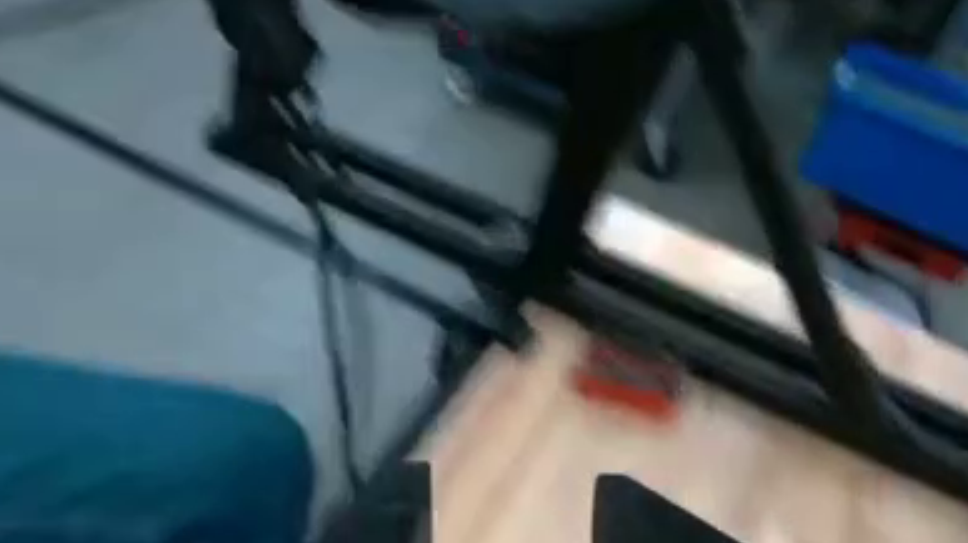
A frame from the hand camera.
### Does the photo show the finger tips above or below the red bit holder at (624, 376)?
below

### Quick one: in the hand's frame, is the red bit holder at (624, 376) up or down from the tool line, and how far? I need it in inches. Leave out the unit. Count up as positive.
-5

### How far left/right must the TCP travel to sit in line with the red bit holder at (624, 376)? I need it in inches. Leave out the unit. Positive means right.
4

